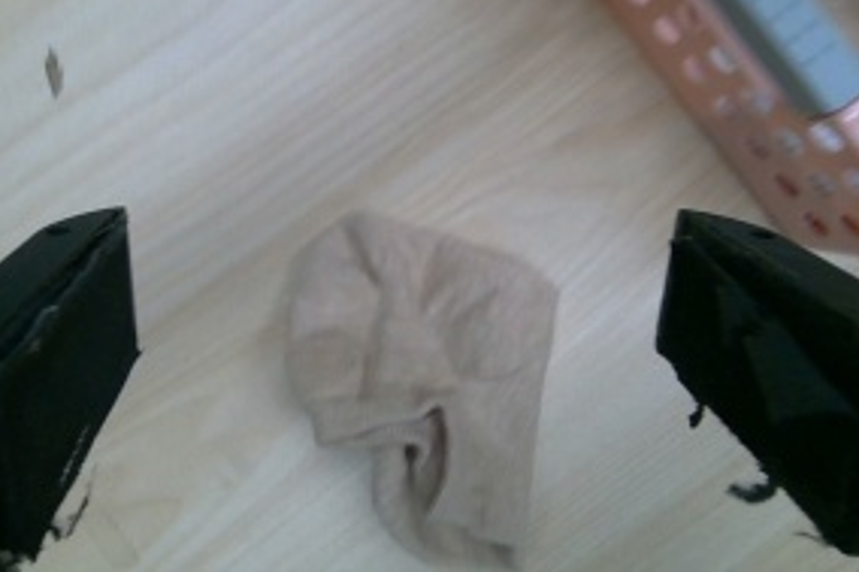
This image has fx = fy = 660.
gripper opening for the beige sock @ (424,313) = 3.4 inches
